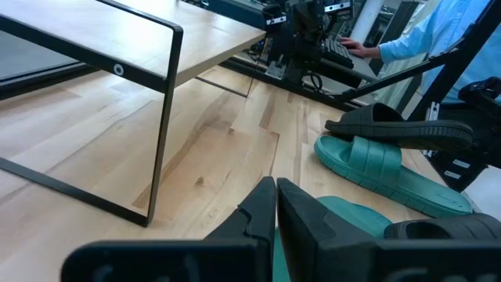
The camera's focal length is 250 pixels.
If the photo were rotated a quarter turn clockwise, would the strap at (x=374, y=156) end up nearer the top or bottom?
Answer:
bottom
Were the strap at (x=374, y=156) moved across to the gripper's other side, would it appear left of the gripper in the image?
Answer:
yes
